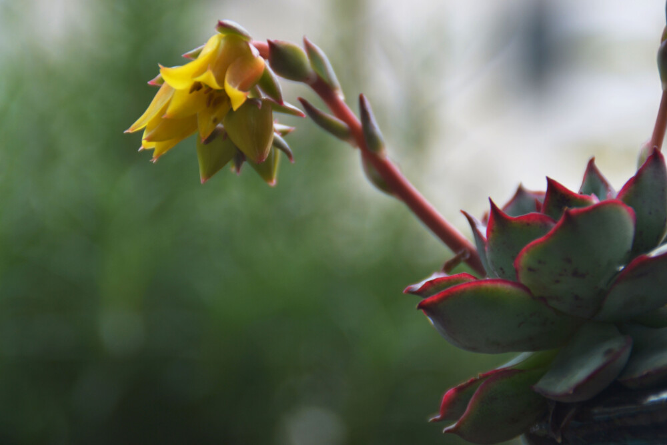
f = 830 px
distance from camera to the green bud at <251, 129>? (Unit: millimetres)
128 mm.

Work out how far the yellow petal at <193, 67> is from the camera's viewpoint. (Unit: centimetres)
13.0 cm.

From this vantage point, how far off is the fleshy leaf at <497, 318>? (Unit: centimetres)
12.0 cm.

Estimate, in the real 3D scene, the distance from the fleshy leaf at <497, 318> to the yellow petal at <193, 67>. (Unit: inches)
2.4 in.

